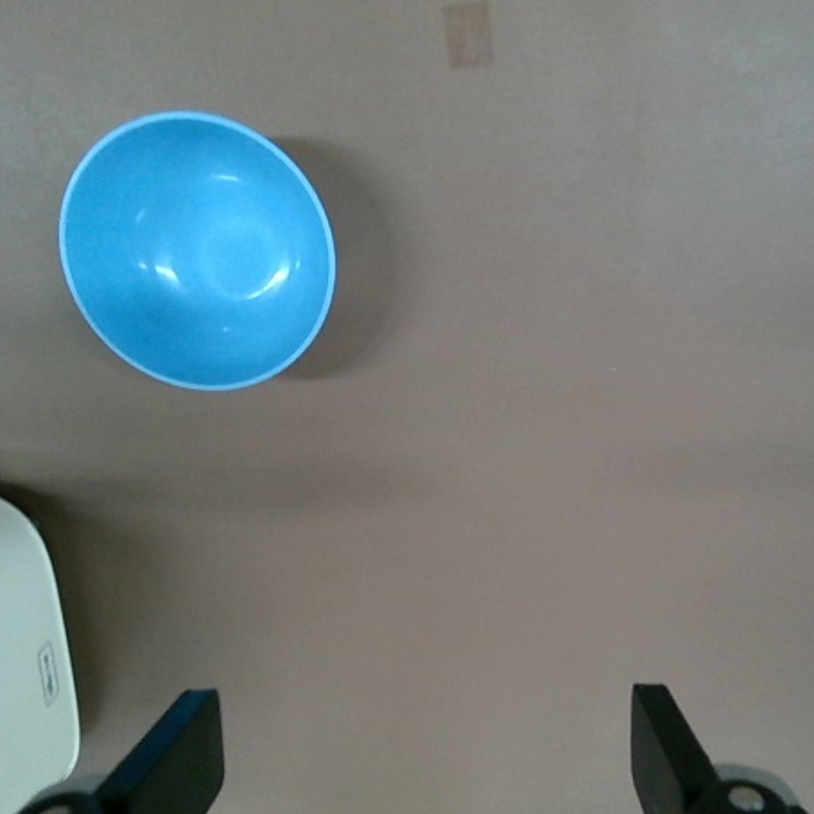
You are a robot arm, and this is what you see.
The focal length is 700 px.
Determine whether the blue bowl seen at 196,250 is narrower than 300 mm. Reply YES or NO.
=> YES
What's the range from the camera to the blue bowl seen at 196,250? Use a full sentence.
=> The depth of the blue bowl seen at 196,250 is 389 mm.
